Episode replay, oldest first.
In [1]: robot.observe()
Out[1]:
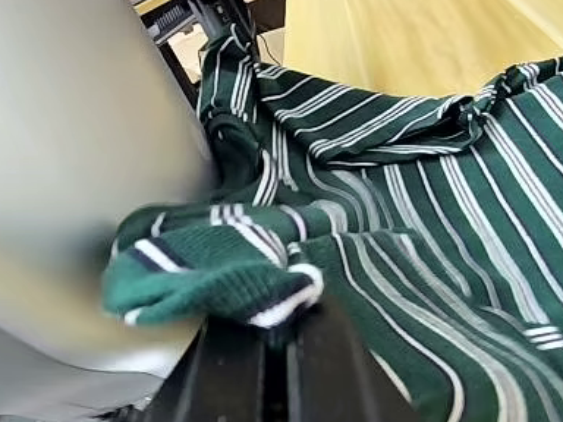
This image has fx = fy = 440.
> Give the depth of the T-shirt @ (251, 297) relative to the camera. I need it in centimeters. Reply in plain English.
Depth: 7.0 cm.
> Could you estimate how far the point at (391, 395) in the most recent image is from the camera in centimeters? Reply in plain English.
The camera is 6.3 cm from the point at (391, 395) in the most recent image.
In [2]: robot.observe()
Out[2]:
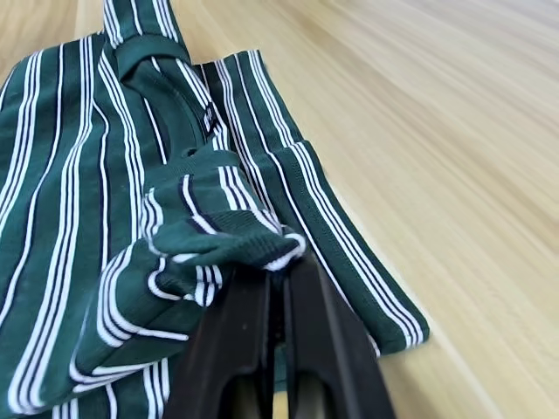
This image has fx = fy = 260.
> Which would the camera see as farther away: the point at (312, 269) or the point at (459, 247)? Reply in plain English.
The point at (459, 247) is farther.
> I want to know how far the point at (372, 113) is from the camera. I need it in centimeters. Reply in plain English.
23.2 cm from the camera.
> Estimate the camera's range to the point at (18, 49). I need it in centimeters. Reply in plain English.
28.6 cm from the camera.
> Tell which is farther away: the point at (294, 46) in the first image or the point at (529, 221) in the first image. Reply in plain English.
I think the point at (294, 46) in the first image.
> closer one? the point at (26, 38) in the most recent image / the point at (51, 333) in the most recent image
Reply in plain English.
That would be the point at (51, 333) in the most recent image.
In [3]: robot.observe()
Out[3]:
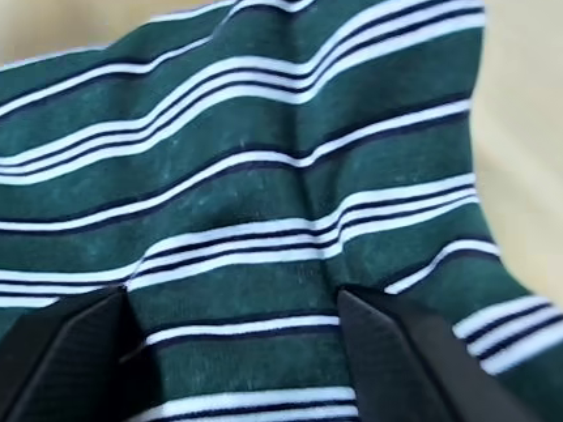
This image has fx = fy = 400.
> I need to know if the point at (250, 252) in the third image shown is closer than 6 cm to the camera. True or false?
False.
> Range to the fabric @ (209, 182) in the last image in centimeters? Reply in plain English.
Close to 10.4 cm.
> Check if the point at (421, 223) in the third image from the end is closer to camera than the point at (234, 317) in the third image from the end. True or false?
False.
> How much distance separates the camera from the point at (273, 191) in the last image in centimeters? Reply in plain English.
About 10.3 cm.
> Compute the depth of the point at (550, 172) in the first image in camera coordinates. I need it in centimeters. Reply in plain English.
About 24.8 cm.
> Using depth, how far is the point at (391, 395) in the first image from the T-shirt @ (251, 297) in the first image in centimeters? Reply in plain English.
Estimated: 2.6 cm.
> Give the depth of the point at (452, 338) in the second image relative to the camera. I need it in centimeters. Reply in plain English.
About 12.8 cm from the camera.
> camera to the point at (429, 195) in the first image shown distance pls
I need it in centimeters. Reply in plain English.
Close to 27.0 cm.
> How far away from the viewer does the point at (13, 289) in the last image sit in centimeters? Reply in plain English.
Around 9.4 cm.
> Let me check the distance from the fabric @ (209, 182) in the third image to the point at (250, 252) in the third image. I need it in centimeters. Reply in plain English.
About 2.2 cm, straight-line.
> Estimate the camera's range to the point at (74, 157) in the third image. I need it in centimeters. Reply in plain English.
Somewhere near 11.7 cm.
